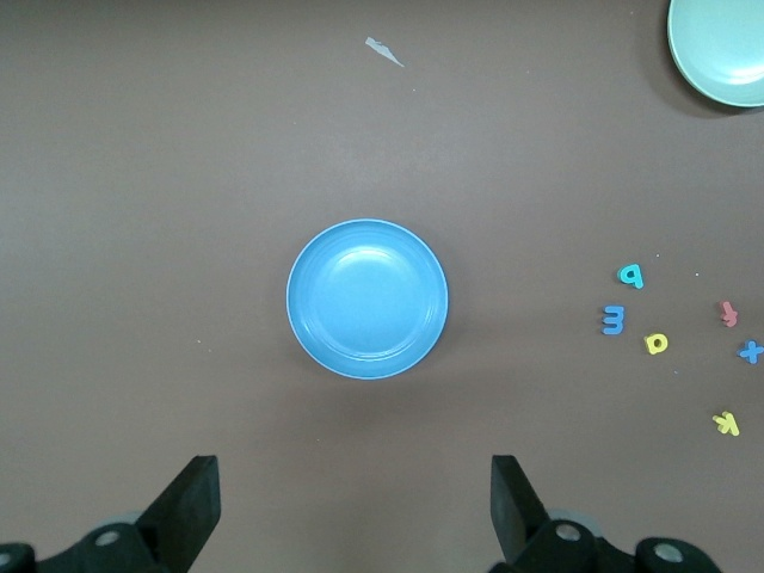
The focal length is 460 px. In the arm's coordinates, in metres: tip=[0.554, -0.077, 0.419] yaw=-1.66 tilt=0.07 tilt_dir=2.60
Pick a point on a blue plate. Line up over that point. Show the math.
Blue plate: at (367, 291)
Spot straight below the gripper: (388, 290)
Offset right in the picture ≈ -0.026 m
Offset up in the picture ≈ -0.001 m
Picture right, in the arm's axes = (cos(yaw), sin(yaw)) = (cos(-1.66), sin(-1.66)) = (-0.089, -0.996)
Picture up, in the arm's axes = (-sin(yaw), cos(yaw)) = (0.996, -0.089)
Move = offset right · picture right + offset up · picture up = -0.026 · (-0.089, -0.996) + (-0.001) · (0.996, -0.089) = (0.001, 0.026) m
Goal = tip + move = (0.554, -0.077) + (0.001, 0.026) = (0.555, -0.051) m
Distance to move = √(0.001² + 0.026²) = 0.026 m
Lined up to begin with (within 0.02 m)? 0.026 ≥ 0.02, so no
